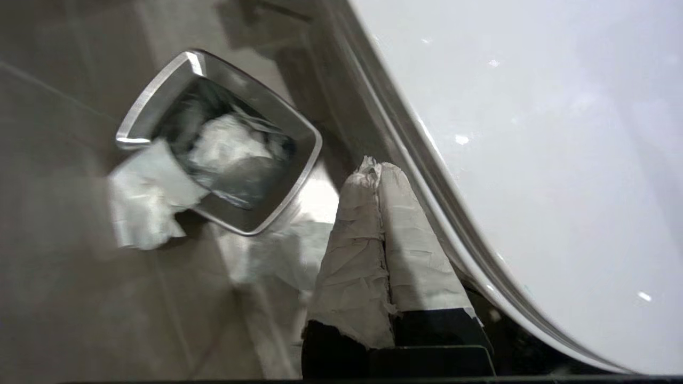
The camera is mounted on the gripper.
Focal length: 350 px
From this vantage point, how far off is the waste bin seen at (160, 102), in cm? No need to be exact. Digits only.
44

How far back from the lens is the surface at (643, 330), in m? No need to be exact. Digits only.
0.30

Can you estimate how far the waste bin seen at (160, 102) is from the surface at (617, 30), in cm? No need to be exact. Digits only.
50

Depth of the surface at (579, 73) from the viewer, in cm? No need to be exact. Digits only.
31

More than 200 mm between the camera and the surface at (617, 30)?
Yes.

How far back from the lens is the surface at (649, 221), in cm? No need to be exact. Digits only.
31

